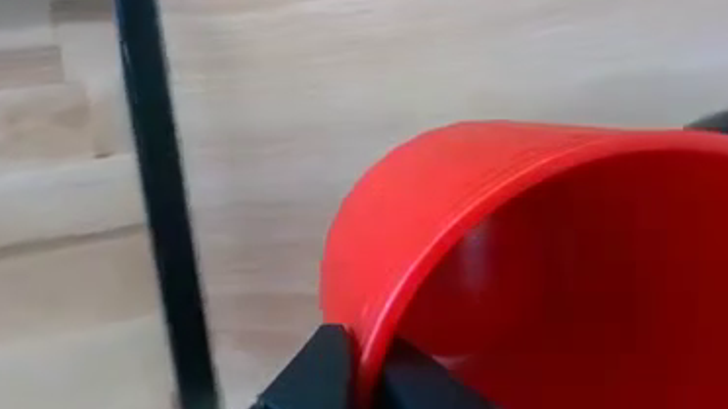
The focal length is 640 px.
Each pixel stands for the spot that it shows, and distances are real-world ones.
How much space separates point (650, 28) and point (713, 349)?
0.178 m

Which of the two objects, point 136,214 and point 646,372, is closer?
point 646,372

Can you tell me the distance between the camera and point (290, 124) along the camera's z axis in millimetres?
217

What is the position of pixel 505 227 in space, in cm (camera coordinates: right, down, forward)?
(3.6, 0.6, 16.7)

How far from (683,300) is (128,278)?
27.6 centimetres

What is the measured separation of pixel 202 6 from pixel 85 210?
0.548ft

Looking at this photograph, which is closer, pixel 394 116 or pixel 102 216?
pixel 394 116

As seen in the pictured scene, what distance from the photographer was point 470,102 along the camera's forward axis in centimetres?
24.1

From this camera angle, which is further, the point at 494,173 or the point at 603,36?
the point at 603,36

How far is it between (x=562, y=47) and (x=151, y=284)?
232 mm

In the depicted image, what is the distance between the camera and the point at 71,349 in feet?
1.045

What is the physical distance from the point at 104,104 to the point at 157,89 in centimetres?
18.7

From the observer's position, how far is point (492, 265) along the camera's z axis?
169mm

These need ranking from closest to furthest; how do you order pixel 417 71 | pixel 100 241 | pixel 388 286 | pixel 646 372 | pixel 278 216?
pixel 388 286 → pixel 646 372 → pixel 278 216 → pixel 417 71 → pixel 100 241

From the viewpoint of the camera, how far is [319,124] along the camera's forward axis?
221 mm

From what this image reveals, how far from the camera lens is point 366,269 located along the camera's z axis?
10.8cm

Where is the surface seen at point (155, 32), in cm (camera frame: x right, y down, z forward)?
(-5.8, -4.7, 17.2)

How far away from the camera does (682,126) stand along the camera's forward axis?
0.273 m

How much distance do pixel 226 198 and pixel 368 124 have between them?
57mm

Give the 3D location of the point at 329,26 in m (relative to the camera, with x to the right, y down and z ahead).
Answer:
(-0.013, -0.062, 0.225)

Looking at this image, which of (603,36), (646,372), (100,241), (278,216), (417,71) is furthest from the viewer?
(100,241)

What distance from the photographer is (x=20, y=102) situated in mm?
322

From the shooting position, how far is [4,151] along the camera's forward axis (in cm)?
31.7
